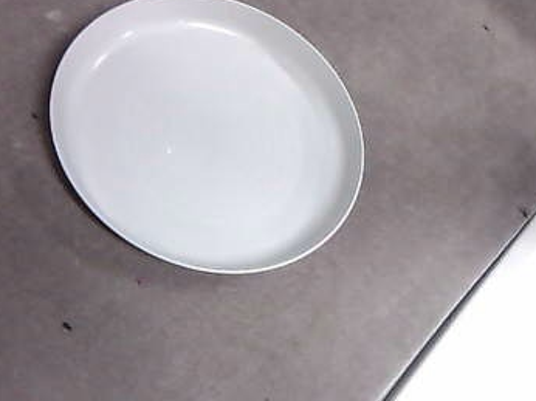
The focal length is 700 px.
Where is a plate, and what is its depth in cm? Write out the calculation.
Location: (208, 129)
Endpoints: (63, 60), (352, 205)
Size in pixels = √((352 - 63)² + (205 - 60)²) = 323 px
Real size ≈ 18.7 cm
Distance from the camera = focal length · real size / size in pixels = 700 · 18.7 / 323 = 40.5 cm
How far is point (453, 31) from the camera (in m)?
0.558
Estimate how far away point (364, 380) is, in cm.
42.7
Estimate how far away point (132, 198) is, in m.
0.400
